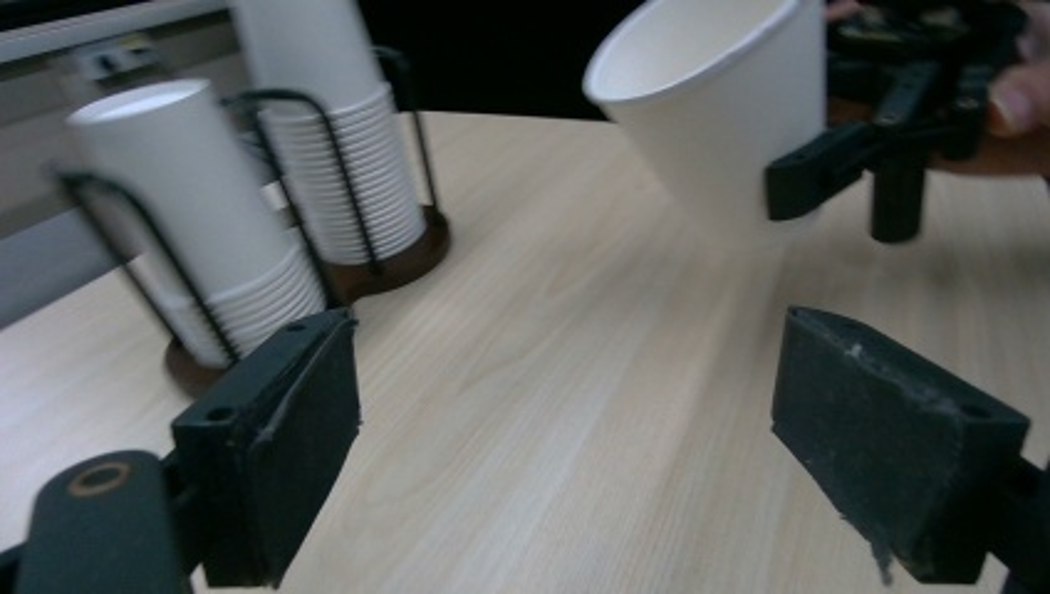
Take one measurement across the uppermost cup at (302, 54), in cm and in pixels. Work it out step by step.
Actual size ≈ 6.6 cm
Edges: (246, 54), (372, 54)
Size in pixels = 372 - 246 = 126 px
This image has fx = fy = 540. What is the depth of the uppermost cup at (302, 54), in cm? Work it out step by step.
Depth = focal length × actual size / size in pixels = 540 × 6.6 / 126 = 28.3 cm
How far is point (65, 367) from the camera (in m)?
0.322
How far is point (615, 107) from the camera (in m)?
0.181
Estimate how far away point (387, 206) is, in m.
0.341
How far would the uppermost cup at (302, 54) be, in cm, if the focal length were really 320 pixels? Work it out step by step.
Depth = focal length × actual size / size in pixels = 320 × 6.6 / 126 = 16.8 cm
